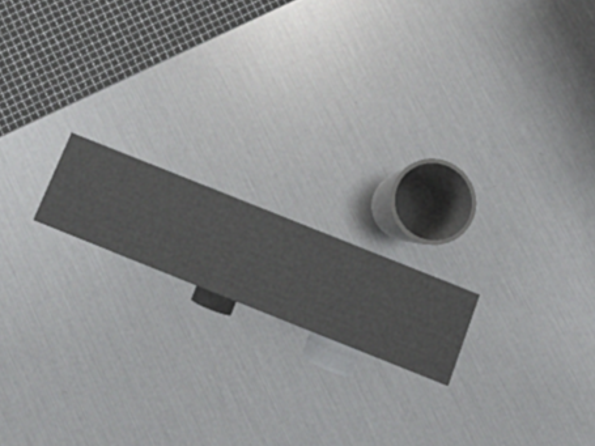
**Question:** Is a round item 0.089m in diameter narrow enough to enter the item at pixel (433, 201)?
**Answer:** No.

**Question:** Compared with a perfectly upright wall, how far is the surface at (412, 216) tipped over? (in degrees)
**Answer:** Approx. 90 deg.

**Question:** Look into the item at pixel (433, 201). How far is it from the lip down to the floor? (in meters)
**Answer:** Approx. 0.058m.

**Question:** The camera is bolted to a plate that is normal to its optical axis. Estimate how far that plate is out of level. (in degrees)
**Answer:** Approx. 6 deg.

